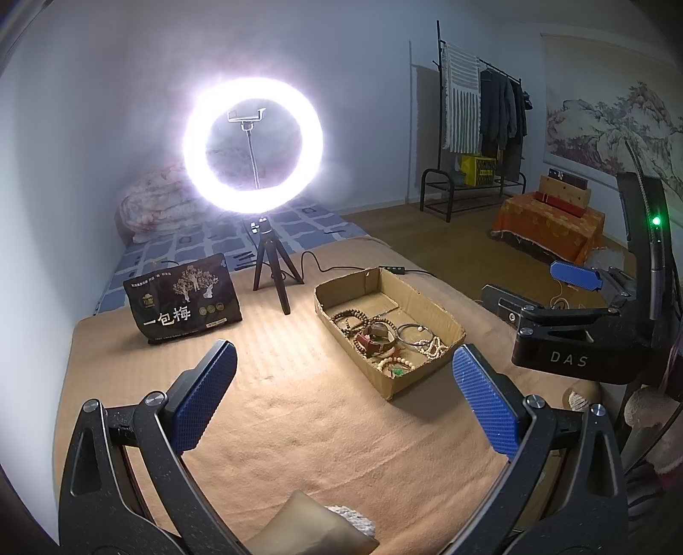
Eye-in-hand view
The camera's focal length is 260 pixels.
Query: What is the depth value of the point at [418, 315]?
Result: Close to 502mm.
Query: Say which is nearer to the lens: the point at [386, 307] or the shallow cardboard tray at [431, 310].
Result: That would be the shallow cardboard tray at [431, 310].
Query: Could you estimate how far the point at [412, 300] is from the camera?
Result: 511mm, roughly.
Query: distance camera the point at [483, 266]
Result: That's 1337mm.
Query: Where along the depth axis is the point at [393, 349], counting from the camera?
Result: The point at [393, 349] sits about 439mm away.
